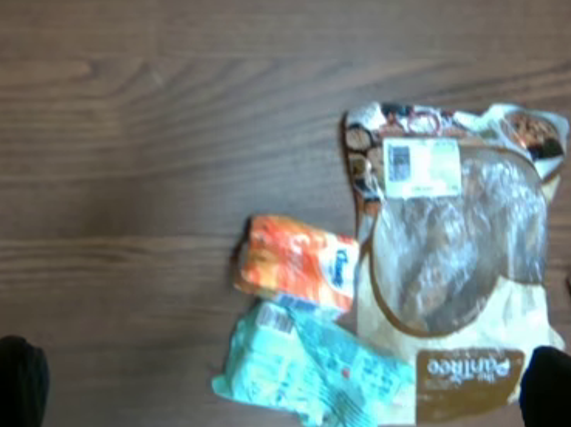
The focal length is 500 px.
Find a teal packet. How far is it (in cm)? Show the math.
Position in the image: (300, 368)
Endpoints: (233, 340), (384, 405)
Span in pixels = √((384 - 233)² + (405 - 340)²) = 164 px
Actual span ≈ 10.6 cm
Distance = focal length × actual span / span in pixels = 500 × 10.6 / 164 = 32.3 cm
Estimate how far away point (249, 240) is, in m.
0.328
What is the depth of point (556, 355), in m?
0.087
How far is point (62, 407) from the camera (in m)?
0.337
